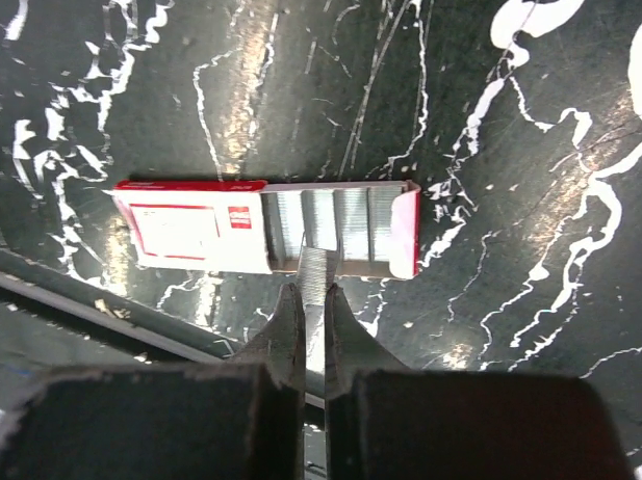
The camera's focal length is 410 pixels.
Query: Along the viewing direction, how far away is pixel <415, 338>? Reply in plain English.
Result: Pixel <415, 338> lies at roughly 193 millimetres from the camera.
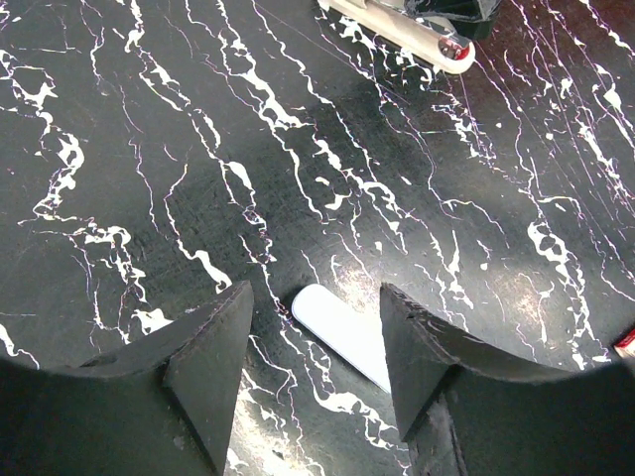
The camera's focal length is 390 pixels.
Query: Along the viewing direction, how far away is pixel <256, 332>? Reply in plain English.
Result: Pixel <256, 332> lies at roughly 287 millimetres from the camera.
